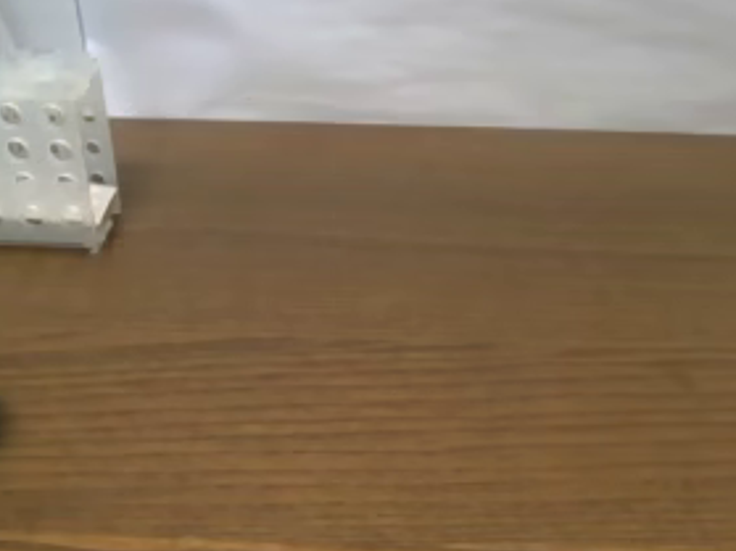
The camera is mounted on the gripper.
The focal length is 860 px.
<question>Estimate how far from the lens the spot at <43, 141> is.
A. 204 mm
B. 438 mm
C. 939 mm
D. 2016 mm</question>
<answer>B.</answer>
<question>Which is nearer to us in this shot, the spot at <557, 217> or the spot at <338, 547>?
A. the spot at <557, 217>
B. the spot at <338, 547></question>
<answer>B.</answer>
<question>How much distance separates the camera from the spot at <241, 104>?
A. 353 mm
B. 621 mm</question>
<answer>B.</answer>
<question>which is deeper the spot at <700, 249> or the spot at <307, 528>
A. the spot at <307, 528>
B. the spot at <700, 249></question>
<answer>B.</answer>
<question>distance the spot at <700, 249> and the spot at <338, 547>
A. 169 mm
B. 289 mm</question>
<answer>B.</answer>
<question>Give the 3D distance separating the spot at <307, 528> and the spot at <43, 141>.
A. 249 mm
B. 355 mm</question>
<answer>A.</answer>
<question>What's the distance from my viewpoint to the spot at <151, 309>?
A. 1871 mm
B. 890 mm
C. 423 mm</question>
<answer>C.</answer>
<question>What is the distance between the spot at <151, 309> and the spot at <557, 217>, measured point to point?
A. 162 mm
B. 360 mm
C. 108 mm
D. 241 mm</question>
<answer>D.</answer>
